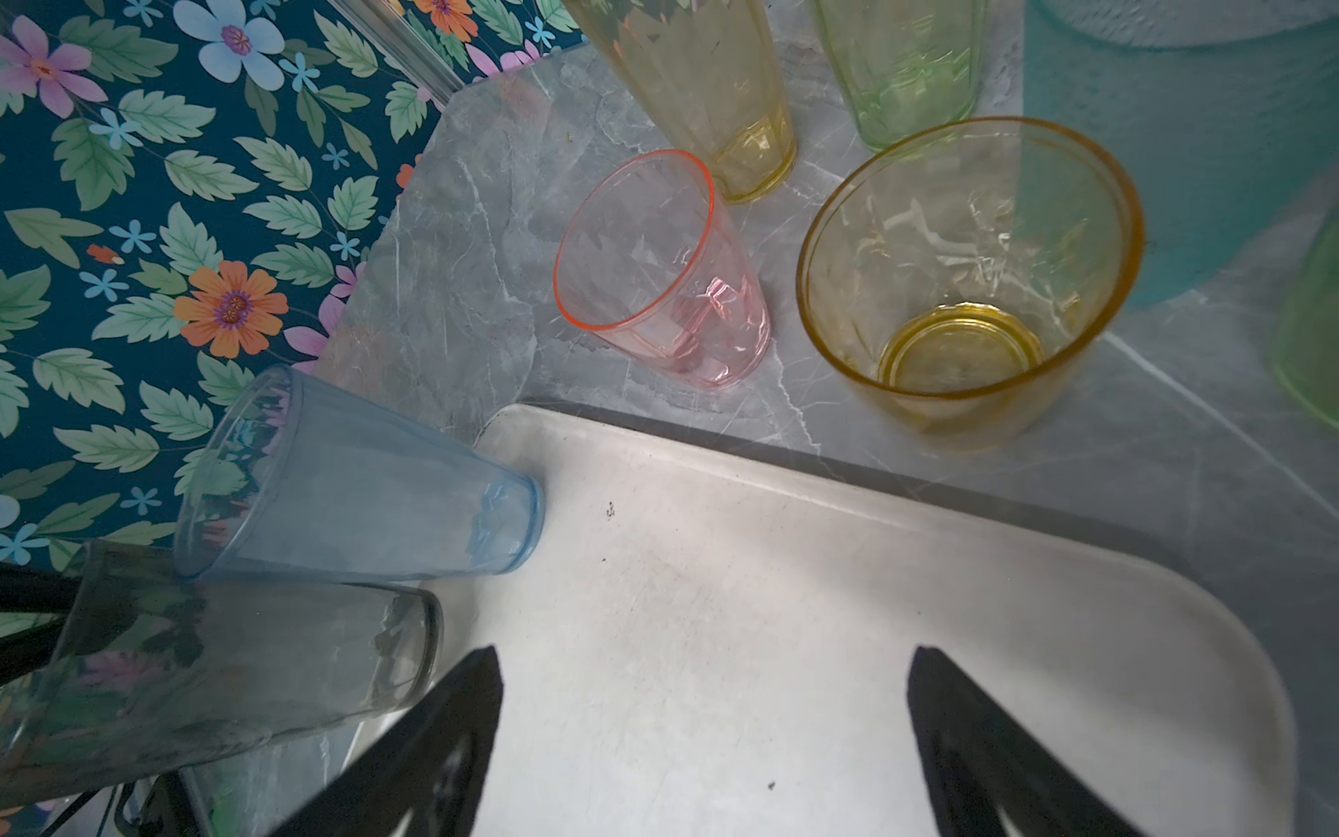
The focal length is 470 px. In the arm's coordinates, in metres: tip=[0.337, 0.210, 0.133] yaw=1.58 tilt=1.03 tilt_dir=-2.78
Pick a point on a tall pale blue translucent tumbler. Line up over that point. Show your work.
Tall pale blue translucent tumbler: pixel (328, 489)
Where the gripper would land: (841, 664)
Offset right in the picture ≈ -0.162 m
Offset up in the picture ≈ 0.059 m
Picture right, in the arm's axes = (cos(yaw), sin(yaw)) = (cos(1.58), sin(1.58)) = (-0.009, 1.000)
Picture up, in the arm's axes = (-sin(yaw), cos(yaw)) = (-1.000, -0.009)
Move = offset right × picture right + offset up × picture up = -0.162 × (-0.009, 1.000) + 0.059 × (-1.000, -0.009) = (-0.058, -0.163) m
New position = tip + move = (0.337, 0.210) + (-0.058, -0.163) = (0.279, 0.047) m
Length of the move = √((-0.058)² + (-0.163)²) = 0.173 m
Lined up already (within 0.02 m)? 0.173 ≥ 0.02, so no
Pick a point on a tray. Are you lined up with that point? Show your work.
Tray: pixel (708, 623)
Where the gripper would land: (841, 664)
Offset right in the picture ≈ -0.058 m
Offset up in the picture ≈ 0.017 m
Picture right, in the arm's axes = (cos(yaw), sin(yaw)) = (cos(1.58), sin(1.58)) = (-0.009, 1.000)
Picture up, in the arm's axes = (-sin(yaw), cos(yaw)) = (-1.000, -0.009)
Move = offset right × picture right + offset up × picture up = -0.058 × (-0.009, 1.000) + 0.017 × (-1.000, -0.009) = (-0.016, -0.058) m
New position = tip + move = (0.337, 0.210) + (-0.016, -0.058) = (0.321, 0.152) m
Length of the move = √((-0.016)² + (-0.058)²) = 0.060 m
Lined up (within 0.02 m)? 0.060 ≥ 0.02, so no
